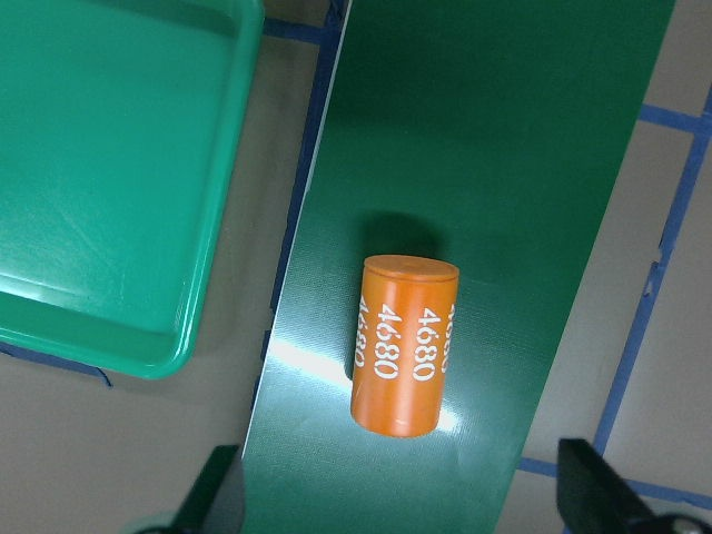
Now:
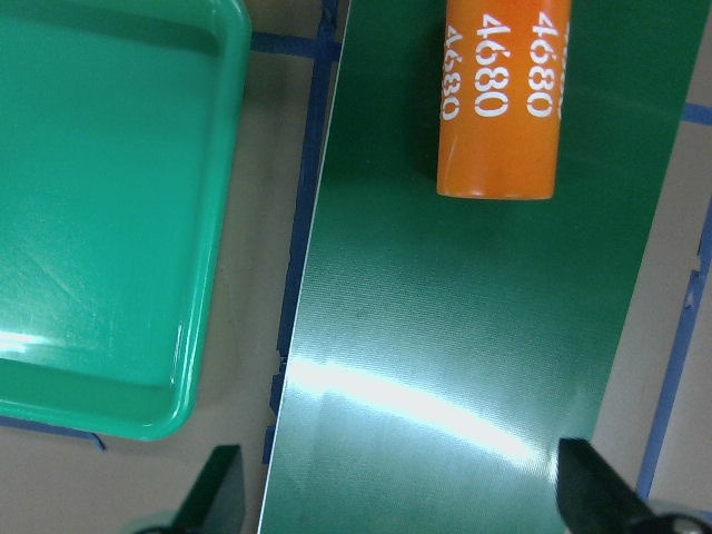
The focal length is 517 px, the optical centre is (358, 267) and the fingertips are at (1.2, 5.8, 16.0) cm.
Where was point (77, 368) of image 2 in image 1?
[90, 311]
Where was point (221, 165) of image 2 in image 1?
[231, 129]
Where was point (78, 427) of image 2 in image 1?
[87, 362]
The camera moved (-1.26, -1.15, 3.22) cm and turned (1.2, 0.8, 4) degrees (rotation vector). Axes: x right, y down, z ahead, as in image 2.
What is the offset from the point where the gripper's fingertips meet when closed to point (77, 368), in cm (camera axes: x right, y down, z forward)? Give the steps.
In image 1: (90, 311)
Lens distortion: small
Without the rotation = (90, 311) rotated by (-1.2, -0.8, -4) degrees = (84, 341)
Shift in y = 341 − 368 = -27 px
Pixels from centre = 341 − 267 = 74 px
Depth = (focal length × move down − pixels from centre × move ahead) / shift = (517 × (-1.15) − 74 × 3.22) / (-27) = (-594.55 − 238.28) / (-27) = -832.83 / (-27) = 30.8 cm
Right of the camera = (x − centre x) × depth / focal length = (77 − 358) × 30.8 / 517 = -16.7 cm
Down from the camera = (y − centre y) × depth / focal length = (368 − 267) × 30.8 / 517 = 6.0 cm
Offset = (right, down, depth) − fingertips = (-16.7, 6.0, 30.8) − (1.2, 5.8, 16.0) = (-17.9, 0.2, 14.8) cm
If I closed now, would that point be between the fingertips? no
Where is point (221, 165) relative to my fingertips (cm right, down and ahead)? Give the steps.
In image 1: (231, 129)
Lens distortion: small, but the point shifts too little to triangulate reliably
Depth by eye ≈ 27.0 cm
Right of the camera = (x − centre x) × depth / focal length = (221 − 358) × 27.0 / 517 = -7.2 cm
Down from the camera = (y − centre y) × depth / focal length = (165 − 267) × 27.0 / 517 = -5.3 cm
Offset = (right, down, depth) − fingertips = (-7.2, -5.3, 27.0) − (1.2, 5.8, 16.0) = (-8.4, -11.1, 11.0) cm
If I closed now, would that point be between the fingertips? no
